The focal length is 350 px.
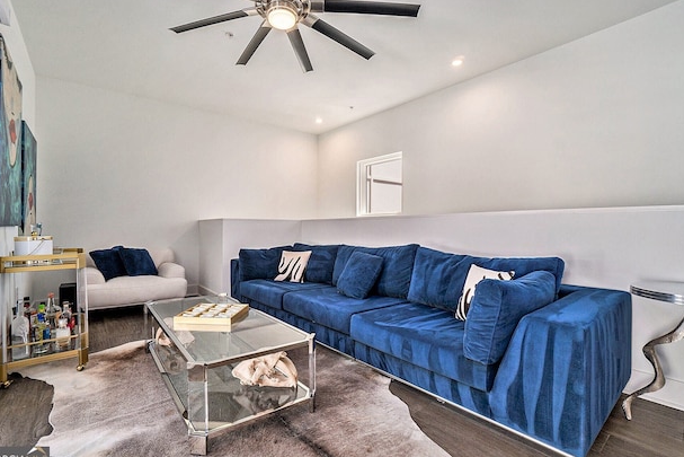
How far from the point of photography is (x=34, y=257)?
231 cm

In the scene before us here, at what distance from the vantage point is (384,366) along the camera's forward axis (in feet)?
7.47

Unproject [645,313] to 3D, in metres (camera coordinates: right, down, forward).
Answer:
(1.94, 0.54, 2.23)

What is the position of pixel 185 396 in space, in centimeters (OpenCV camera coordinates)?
(-85, 91, 186)

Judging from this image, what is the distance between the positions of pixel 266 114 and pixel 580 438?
5060 millimetres

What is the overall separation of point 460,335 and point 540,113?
255 centimetres

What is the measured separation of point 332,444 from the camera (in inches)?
63.2

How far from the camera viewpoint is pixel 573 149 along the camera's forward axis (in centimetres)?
316

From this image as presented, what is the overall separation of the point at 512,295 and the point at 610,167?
211 centimetres

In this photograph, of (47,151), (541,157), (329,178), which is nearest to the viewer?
(541,157)

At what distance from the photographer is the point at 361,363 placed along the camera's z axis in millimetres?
2528

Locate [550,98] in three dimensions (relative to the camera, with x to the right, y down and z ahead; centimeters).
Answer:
(198, -123, 330)

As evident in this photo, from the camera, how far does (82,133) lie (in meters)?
4.25

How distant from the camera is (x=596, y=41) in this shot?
9.89ft

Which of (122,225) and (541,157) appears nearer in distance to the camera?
(541,157)

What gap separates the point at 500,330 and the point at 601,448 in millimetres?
709

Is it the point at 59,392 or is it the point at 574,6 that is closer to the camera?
the point at 59,392

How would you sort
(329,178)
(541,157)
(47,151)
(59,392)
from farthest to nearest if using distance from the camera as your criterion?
(329,178), (47,151), (541,157), (59,392)

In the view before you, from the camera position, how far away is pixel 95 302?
368 cm

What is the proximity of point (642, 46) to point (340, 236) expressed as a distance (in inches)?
130

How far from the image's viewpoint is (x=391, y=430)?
5.63 feet

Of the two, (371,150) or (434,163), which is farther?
(371,150)

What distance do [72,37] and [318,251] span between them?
305cm
